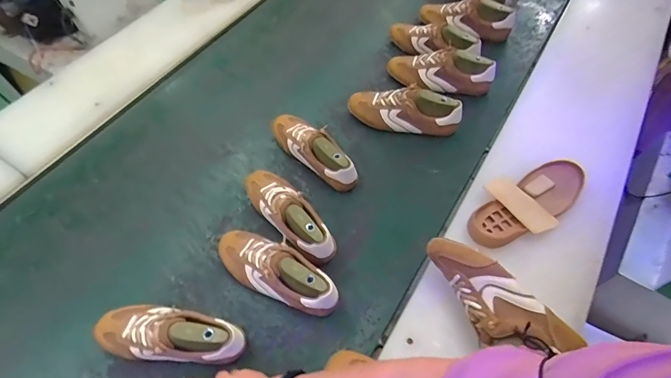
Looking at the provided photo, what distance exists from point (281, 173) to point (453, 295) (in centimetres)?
46.6

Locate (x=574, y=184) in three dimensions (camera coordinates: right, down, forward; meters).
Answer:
(0.454, -0.008, 0.719)

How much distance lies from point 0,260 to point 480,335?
93.0 cm

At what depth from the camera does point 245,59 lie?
114.3 centimetres

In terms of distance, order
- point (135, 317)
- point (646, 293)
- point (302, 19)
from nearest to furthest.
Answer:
point (135, 317)
point (646, 293)
point (302, 19)

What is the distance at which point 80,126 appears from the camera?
0.948 meters

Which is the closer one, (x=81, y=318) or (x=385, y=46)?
(x=81, y=318)

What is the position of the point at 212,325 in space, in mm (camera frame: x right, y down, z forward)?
(-198, 219, 612)

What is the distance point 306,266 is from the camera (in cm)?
66.1

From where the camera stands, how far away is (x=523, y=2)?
1.300 meters

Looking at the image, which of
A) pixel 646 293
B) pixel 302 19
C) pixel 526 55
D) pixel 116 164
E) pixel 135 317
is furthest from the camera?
pixel 302 19

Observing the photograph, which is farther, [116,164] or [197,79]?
[197,79]

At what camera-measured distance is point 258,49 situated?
1.161m

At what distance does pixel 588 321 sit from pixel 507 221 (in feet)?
1.158

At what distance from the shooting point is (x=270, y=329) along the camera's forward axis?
2.213 ft

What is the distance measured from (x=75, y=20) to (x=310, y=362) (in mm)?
1172

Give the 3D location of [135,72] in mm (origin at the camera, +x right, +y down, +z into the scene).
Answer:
(-571, -332, 1080)

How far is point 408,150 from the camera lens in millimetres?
887

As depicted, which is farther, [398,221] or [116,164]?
[116,164]

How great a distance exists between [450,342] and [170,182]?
67.4cm

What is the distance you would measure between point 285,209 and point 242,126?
0.374m

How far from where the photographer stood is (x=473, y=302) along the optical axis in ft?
1.857

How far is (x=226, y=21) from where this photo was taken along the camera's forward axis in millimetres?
1208
